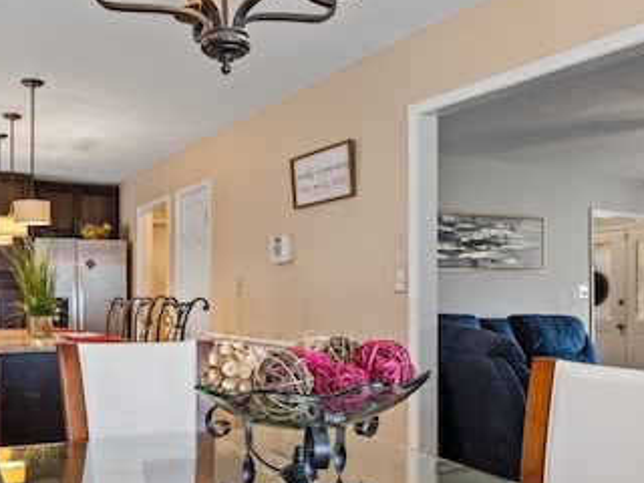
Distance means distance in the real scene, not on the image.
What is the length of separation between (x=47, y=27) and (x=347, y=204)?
1.71 m

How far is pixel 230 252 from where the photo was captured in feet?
16.3

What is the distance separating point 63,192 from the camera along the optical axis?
277 inches

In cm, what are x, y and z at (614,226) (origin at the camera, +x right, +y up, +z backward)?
(342, 15, -872)

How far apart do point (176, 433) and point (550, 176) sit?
5485mm

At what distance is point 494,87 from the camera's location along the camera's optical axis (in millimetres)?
2980

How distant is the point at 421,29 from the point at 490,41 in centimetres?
42

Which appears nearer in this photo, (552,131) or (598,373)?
(598,373)

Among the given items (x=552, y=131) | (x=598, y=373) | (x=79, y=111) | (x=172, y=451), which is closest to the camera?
(x=598, y=373)

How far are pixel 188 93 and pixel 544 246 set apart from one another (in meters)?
3.98

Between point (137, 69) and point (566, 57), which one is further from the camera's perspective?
point (137, 69)

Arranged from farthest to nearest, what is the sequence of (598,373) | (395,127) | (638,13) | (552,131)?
1. (552,131)
2. (395,127)
3. (638,13)
4. (598,373)

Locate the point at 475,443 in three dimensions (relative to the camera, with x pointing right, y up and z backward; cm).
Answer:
(77, -104, -356)

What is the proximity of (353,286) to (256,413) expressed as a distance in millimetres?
2414

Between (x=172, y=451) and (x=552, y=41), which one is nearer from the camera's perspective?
(x=172, y=451)

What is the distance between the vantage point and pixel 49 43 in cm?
328

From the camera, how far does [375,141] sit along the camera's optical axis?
3575 millimetres

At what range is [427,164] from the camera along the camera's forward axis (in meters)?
3.34

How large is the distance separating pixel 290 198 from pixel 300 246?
12.9 inches

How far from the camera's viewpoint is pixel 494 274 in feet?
21.4

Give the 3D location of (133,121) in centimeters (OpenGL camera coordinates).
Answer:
(-134, 84, -483)

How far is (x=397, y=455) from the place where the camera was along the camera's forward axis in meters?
2.20

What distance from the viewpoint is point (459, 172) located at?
253 inches
